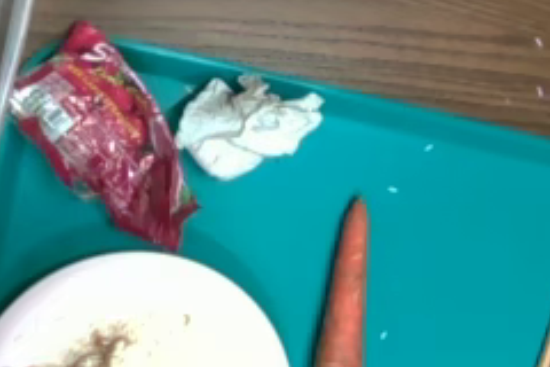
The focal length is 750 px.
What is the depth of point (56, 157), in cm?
41.2
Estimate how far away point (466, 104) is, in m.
0.482
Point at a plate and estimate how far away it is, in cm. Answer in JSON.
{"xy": [147, 297], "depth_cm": 42.8}
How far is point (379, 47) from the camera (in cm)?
47.0
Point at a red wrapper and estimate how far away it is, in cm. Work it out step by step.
Pixel: (85, 108)
Edge pixels: (47, 62), (180, 231)
Size in the image = √((180 - 47)² + (231 - 62)²) = 215 px
True size ≈ 12.0 cm
Distance from the camera = focal length × true size / size in the image = 750 × 12.0 / 215 = 41.9 cm
